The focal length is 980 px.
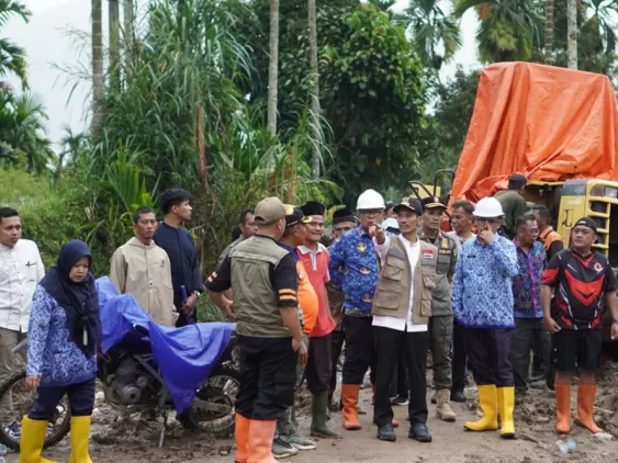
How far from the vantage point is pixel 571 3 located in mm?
19596

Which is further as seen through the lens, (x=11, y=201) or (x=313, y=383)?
(x=11, y=201)

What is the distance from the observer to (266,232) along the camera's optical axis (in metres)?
6.60

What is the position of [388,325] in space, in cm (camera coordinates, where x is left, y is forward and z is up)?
(-61, 758, -73)

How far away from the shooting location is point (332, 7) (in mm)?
25917

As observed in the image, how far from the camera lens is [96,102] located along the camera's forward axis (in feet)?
44.0

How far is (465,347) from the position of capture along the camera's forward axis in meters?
8.17

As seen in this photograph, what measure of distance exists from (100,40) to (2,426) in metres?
10.5

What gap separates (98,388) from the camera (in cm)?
951

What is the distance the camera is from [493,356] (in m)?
7.98

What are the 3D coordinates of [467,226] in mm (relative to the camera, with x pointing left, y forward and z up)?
(-1401, 8625, 44)

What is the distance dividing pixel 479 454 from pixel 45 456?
3147mm

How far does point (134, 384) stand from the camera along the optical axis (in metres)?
7.19

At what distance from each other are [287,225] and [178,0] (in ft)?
25.5

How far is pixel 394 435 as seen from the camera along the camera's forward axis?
7609 millimetres

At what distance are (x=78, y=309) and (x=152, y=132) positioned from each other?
6.53 metres

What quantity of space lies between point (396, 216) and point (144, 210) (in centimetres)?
202

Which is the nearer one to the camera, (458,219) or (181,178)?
(458,219)

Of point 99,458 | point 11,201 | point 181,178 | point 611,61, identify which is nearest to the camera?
point 99,458

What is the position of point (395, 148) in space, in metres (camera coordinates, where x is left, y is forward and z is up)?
(-2.29, 25.71, 2.18)

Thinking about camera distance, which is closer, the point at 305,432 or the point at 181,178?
the point at 305,432

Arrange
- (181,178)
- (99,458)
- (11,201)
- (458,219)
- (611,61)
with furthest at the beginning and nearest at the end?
1. (611,61)
2. (11,201)
3. (181,178)
4. (458,219)
5. (99,458)

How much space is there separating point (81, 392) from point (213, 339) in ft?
3.71
